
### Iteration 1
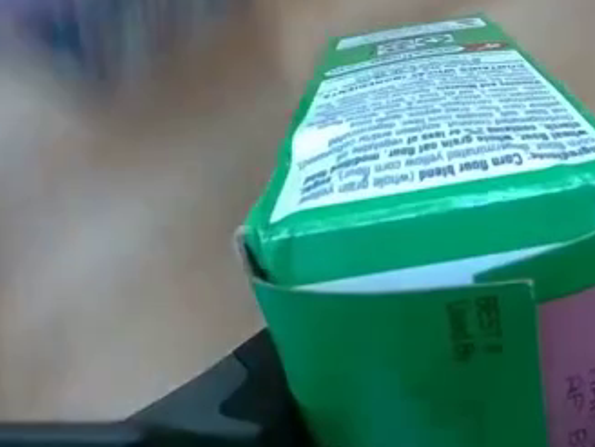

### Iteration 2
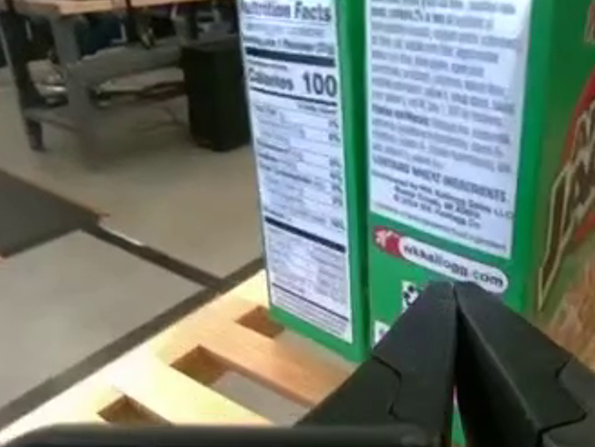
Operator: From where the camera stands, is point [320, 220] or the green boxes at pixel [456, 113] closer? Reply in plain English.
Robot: In the depth comparison of point [320, 220] and the green boxes at pixel [456, 113], the closer one is the green boxes at pixel [456, 113].
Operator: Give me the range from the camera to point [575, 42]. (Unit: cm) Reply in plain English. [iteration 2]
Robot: The camera's distance to point [575, 42] comes out to 10.6 cm.
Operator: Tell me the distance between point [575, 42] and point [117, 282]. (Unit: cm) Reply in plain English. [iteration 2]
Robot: Between point [575, 42] and point [117, 282], the distance is 224.9 cm.
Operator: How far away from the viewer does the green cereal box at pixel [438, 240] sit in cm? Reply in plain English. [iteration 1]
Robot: The green cereal box at pixel [438, 240] has a depth from the camera of 5.5 cm.
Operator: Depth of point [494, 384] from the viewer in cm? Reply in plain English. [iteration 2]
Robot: Point [494, 384] is at a depth of 7.2 cm.
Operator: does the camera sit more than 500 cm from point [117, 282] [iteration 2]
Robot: nope
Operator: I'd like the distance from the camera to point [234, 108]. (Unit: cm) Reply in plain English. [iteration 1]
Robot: The z-distance from the camera to point [234, 108] is 25.6 cm.
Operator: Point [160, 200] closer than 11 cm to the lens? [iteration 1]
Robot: nope
